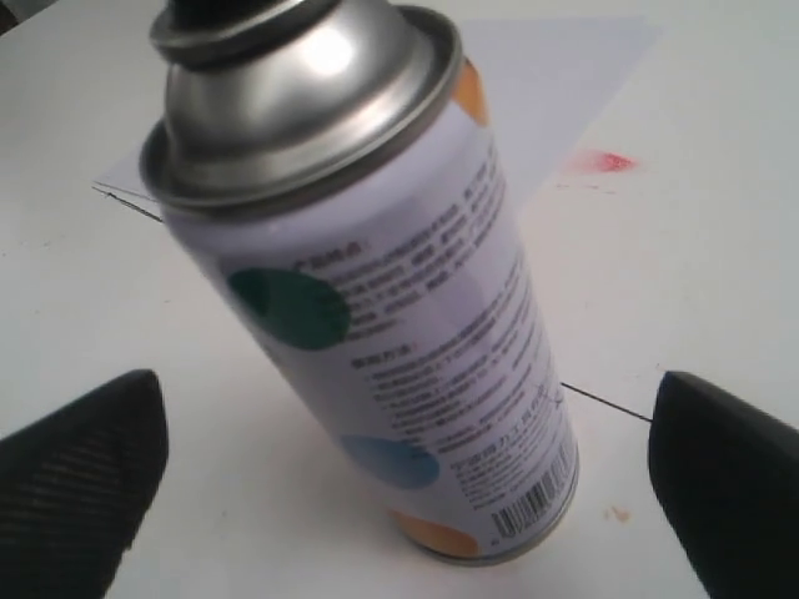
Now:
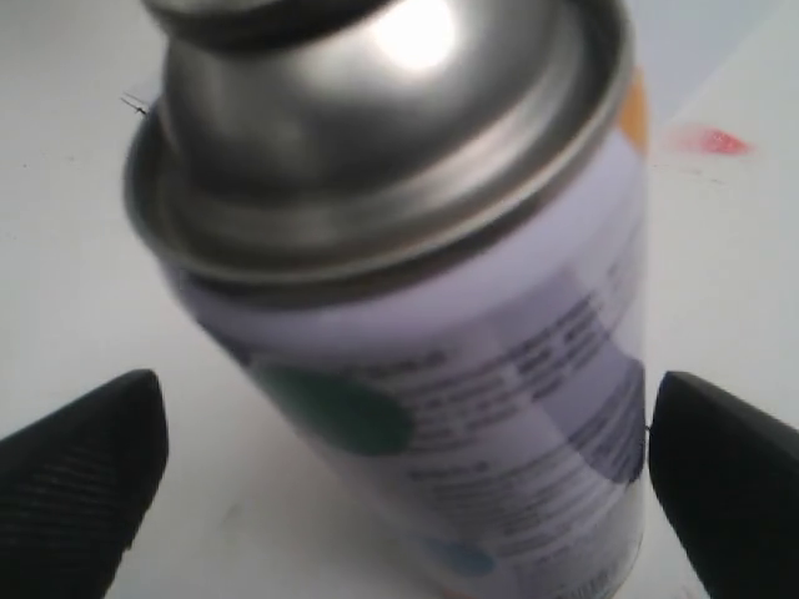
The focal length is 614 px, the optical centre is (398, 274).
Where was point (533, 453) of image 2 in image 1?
[440, 339]
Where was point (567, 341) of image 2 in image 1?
[443, 242]
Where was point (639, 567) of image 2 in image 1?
[574, 498]
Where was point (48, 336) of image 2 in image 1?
[37, 395]
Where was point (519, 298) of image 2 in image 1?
[402, 204]
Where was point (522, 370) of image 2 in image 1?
[415, 261]
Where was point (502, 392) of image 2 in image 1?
[404, 279]
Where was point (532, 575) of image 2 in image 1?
[470, 478]
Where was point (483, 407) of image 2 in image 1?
[394, 292]
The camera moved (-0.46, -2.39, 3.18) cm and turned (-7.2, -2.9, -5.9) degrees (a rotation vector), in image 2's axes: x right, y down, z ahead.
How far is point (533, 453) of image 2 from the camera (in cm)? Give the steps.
Same point in image 1: (440, 339)
Lens distortion: small
With the camera's turn undone = (440, 339) rotated by (7.2, 2.9, 5.9) degrees = (468, 267)
Parallax in y = 267 - 453 = -186 px
Pixels from centre = 267 - 274 = -7 px
Depth = (focal length × move down - pixels from centre × move ahead) / parallax = (614 × (-2.39) - (-7) × 3.18) / (-186) = (-1467.46 - (-22.26)) / (-186) = -1445.2 / (-186) = 7.8 cm
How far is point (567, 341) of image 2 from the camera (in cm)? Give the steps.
Same point in image 1: (443, 242)
Lens distortion: small
With the camera's turn undone = (443, 242) rotated by (7.2, 2.9, 5.9) degrees = (482, 170)
Parallax in y = 170 - 341 = -171 px
Pixels from centre = 170 - 274 = -104 px
Depth = (focal length × move down - pixels from centre × move ahead) / parallax = (614 × (-2.39) - (-104) × 3.18) / (-171) = (-1467.46 - (-330.72)) / (-171) = -1136.74 / (-171) = 6.6 cm
